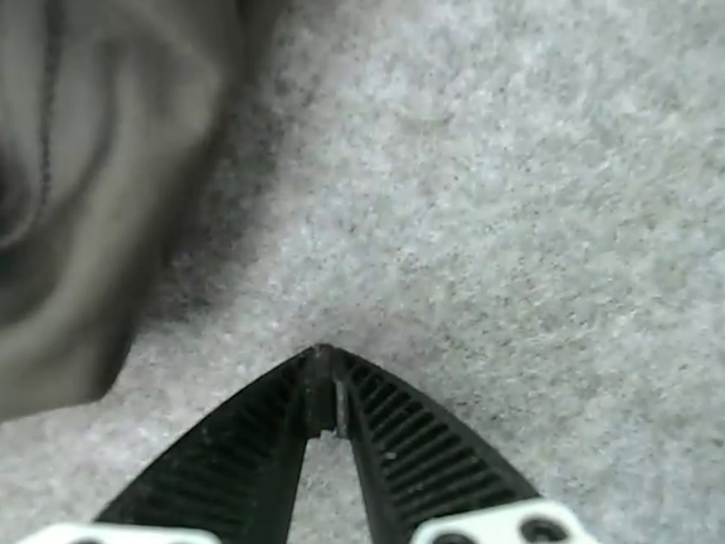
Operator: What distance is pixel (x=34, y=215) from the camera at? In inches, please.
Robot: 3.6 inches
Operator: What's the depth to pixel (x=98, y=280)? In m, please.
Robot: 0.084 metres
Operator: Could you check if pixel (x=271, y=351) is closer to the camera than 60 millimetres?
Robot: no
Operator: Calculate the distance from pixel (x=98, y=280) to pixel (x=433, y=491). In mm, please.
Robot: 57 millimetres
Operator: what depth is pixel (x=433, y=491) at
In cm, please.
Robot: 8.3 centimetres
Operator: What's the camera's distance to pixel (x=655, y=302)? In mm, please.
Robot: 120 millimetres
